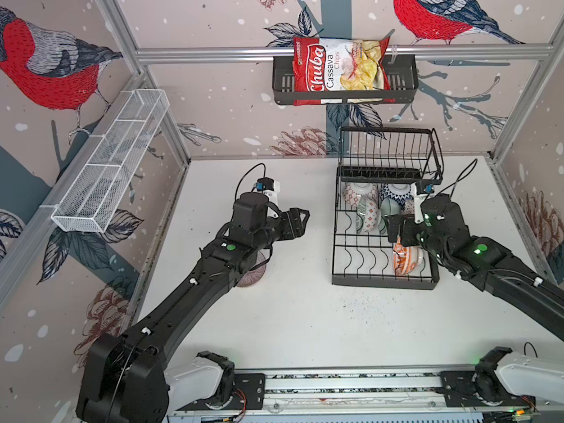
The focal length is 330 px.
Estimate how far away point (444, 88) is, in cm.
106.7
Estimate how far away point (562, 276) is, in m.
0.944
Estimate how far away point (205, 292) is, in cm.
51.1
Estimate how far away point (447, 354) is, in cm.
81.3
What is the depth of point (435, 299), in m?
0.883
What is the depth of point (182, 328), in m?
0.546
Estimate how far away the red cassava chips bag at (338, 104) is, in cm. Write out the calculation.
Physical size ≈ 24.5 cm
Endpoints: (295, 105), (382, 102)
Size in pixels = √((382 − 295)² + (105 − 102)²) = 87 px
Distance = focal length × physical size / size in pixels = 330 × 24.5 / 87 = 92.9 cm
